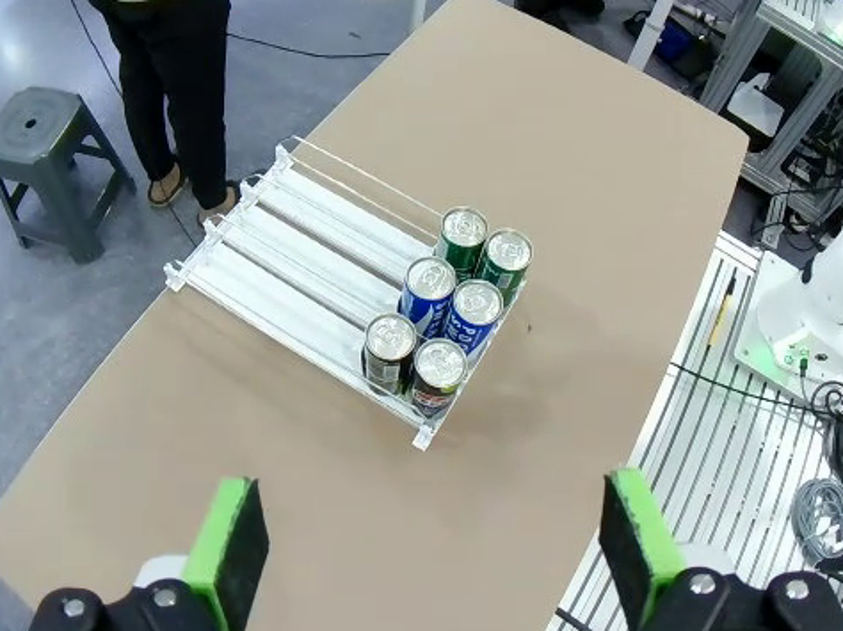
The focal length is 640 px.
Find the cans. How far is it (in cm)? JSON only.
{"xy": [441, 308], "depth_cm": 66.6}
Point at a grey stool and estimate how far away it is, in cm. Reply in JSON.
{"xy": [43, 157], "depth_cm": 137.8}
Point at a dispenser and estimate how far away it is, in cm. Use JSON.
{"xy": [310, 235], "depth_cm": 81.6}
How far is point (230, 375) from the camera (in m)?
0.717
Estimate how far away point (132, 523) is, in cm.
61.8
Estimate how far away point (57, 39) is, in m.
2.122
